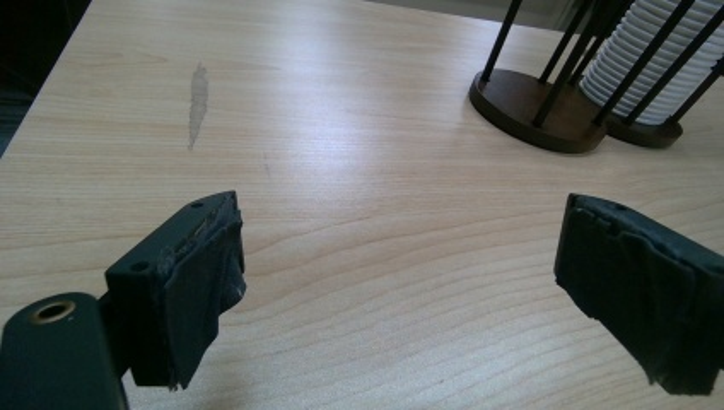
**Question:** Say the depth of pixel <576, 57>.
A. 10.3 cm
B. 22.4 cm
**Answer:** B.

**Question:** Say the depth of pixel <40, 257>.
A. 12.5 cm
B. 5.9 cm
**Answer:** A.

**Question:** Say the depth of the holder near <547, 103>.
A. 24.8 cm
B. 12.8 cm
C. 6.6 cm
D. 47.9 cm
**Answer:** A.

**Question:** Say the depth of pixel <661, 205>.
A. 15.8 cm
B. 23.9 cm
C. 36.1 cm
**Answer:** B.

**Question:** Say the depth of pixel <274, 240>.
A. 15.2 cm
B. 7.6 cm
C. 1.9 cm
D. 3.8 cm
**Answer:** A.

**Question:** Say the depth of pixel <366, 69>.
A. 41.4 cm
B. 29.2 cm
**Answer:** B.

